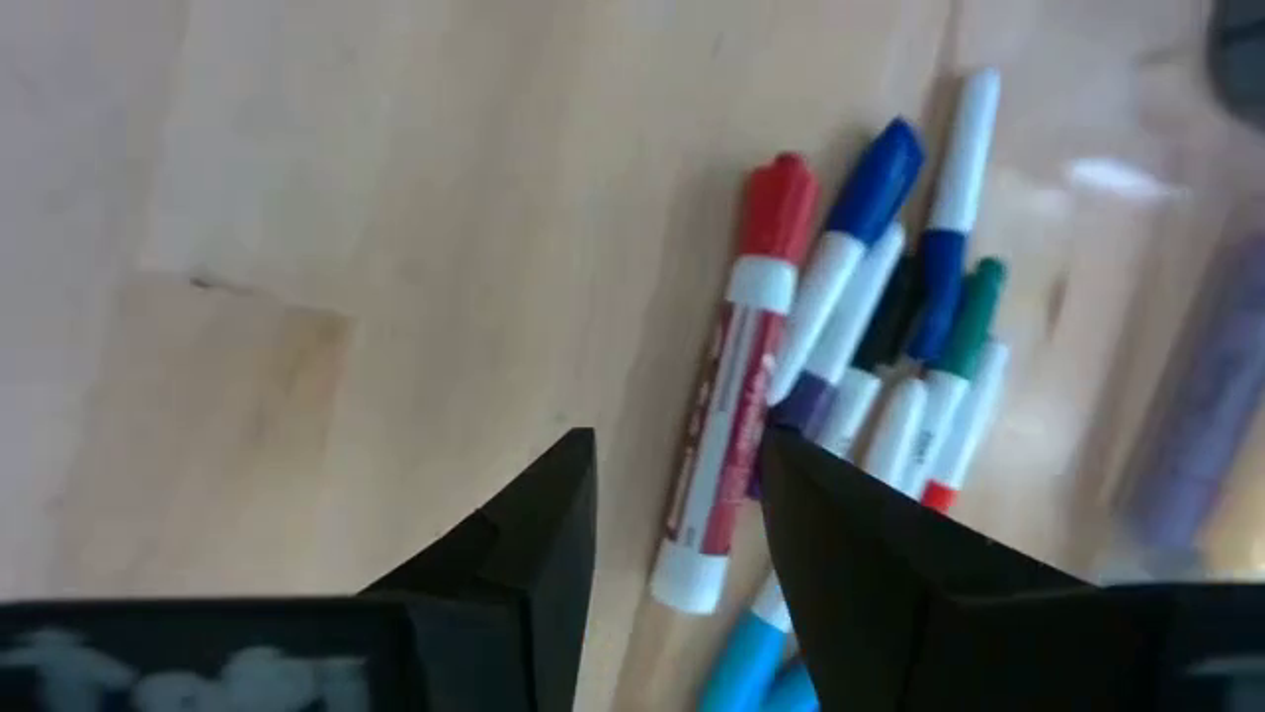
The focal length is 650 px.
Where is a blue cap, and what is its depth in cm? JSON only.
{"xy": [876, 188], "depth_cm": 17.5}
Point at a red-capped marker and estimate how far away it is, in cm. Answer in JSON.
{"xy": [726, 418], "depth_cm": 16.3}
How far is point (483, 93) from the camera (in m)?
0.148
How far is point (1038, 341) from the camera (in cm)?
22.0
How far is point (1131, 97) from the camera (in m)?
0.220
